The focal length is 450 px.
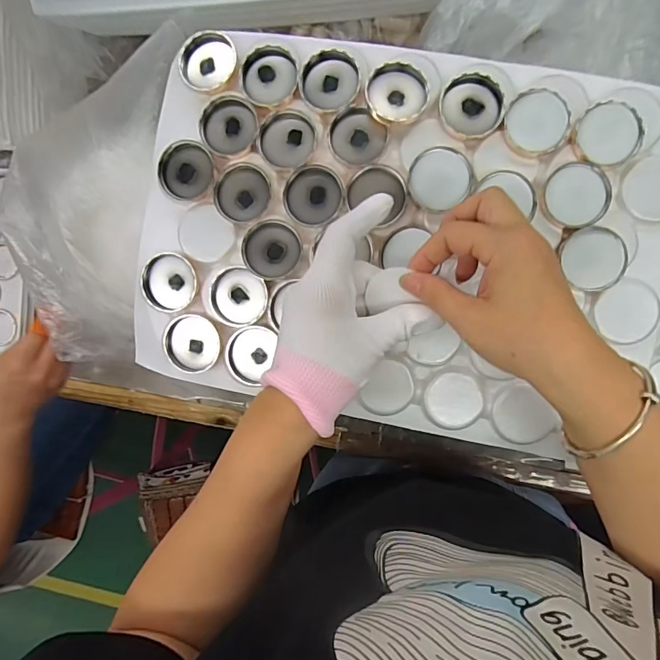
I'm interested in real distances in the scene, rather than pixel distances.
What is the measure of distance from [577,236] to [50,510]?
0.950 metres

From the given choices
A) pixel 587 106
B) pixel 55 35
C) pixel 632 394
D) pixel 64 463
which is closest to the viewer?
pixel 632 394

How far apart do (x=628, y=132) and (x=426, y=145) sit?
147 mm

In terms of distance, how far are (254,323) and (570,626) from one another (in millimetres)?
275

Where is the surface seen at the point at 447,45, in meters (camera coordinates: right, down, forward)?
(0.110, -0.267, 0.420)

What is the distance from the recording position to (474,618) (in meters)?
0.204

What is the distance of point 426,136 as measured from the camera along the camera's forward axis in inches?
13.84

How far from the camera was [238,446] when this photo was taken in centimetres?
29.2

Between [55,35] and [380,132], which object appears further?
[55,35]

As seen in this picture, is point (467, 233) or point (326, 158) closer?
point (467, 233)

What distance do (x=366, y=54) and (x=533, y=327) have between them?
0.857 ft

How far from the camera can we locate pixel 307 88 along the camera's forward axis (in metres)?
0.361

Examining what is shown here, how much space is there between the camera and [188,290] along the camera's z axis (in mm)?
379

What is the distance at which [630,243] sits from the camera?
0.340 meters

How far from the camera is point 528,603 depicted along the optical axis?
21.1 cm

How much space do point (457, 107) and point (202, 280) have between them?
246 mm

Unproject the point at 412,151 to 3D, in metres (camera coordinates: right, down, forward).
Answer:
(0.065, -0.141, 0.353)

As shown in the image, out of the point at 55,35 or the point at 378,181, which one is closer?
the point at 378,181

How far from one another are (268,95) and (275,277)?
0.485ft

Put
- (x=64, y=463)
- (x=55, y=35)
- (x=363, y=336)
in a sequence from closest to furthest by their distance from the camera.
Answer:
(x=363, y=336), (x=55, y=35), (x=64, y=463)

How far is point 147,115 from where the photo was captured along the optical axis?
1.383 ft

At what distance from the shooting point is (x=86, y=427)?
819mm

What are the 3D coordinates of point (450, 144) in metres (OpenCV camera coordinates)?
(0.093, -0.144, 0.348)
